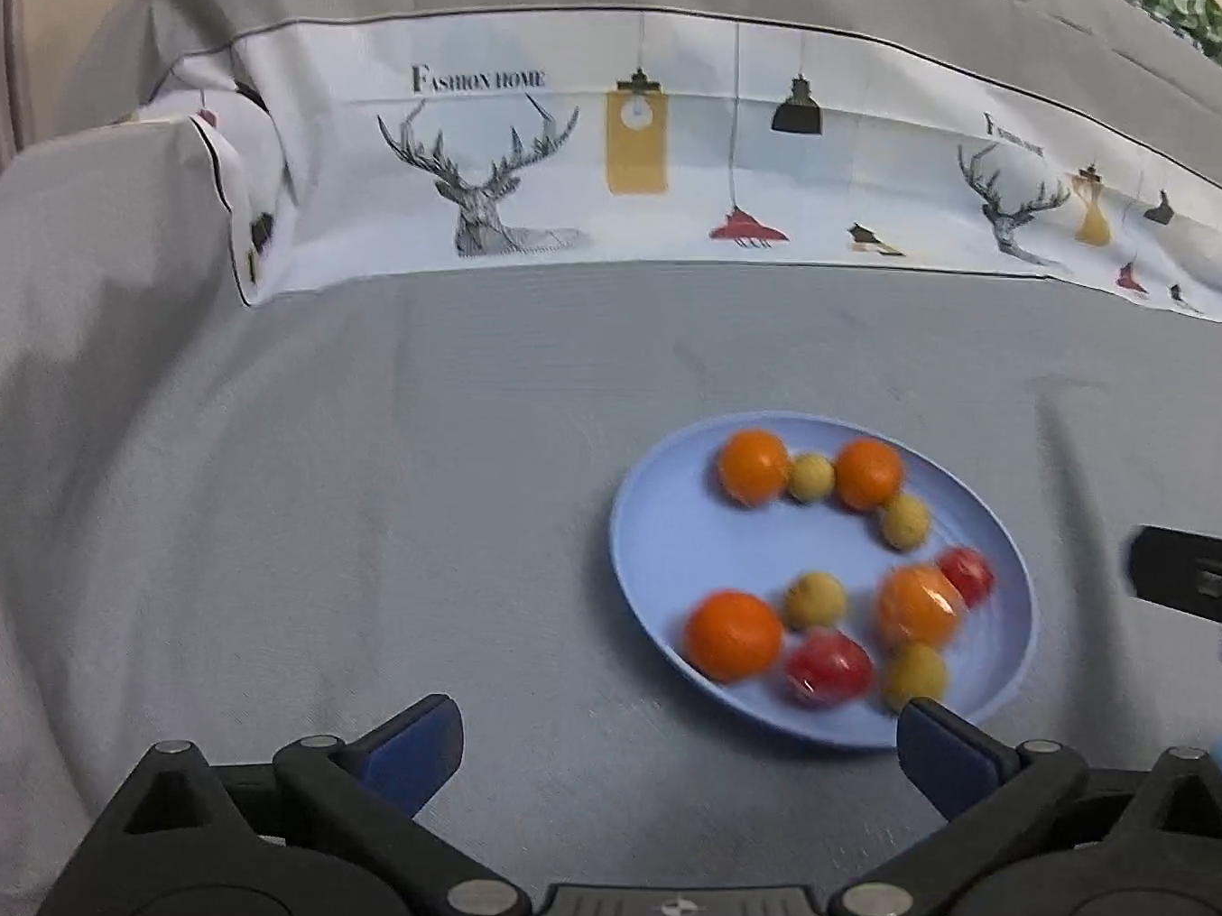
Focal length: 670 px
<question>Would the orange fruit at (731, 632) need a longer hook than the deer drawing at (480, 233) to pull it in to the camera?</question>
<answer>no</answer>
<question>If you stood facing the lens, would the orange fruit at (731, 632) be on your right compared to the deer drawing?</question>
<answer>no</answer>
<question>Would pulling the deer drawing toward the orange fruit at (731, 632) mean dragging it to the right in the image?</question>
<answer>yes</answer>
<question>If I tell someone to run a cable straight from the camera to one object, which needs more cable, the deer drawing or the orange fruit at (731, 632)?</question>
<answer>the deer drawing</answer>
<question>If fog creeps into the image from the bottom edge, which of the orange fruit at (731, 632) or the deer drawing is swallowed first?</question>
<answer>the orange fruit</answer>
